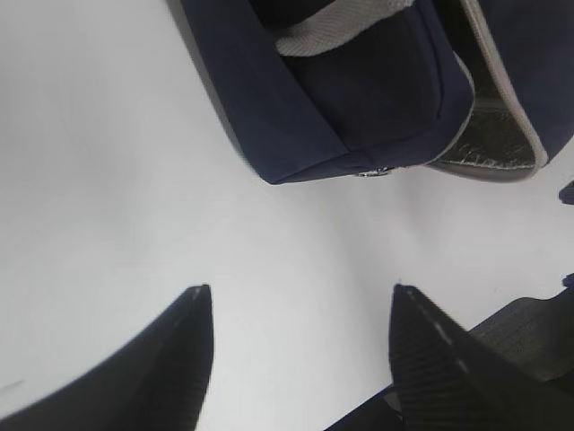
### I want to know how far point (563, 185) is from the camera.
About 47.3cm.

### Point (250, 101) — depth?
About 28.0cm.

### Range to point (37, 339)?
About 28.7cm.

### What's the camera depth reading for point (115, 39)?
About 30.5cm.

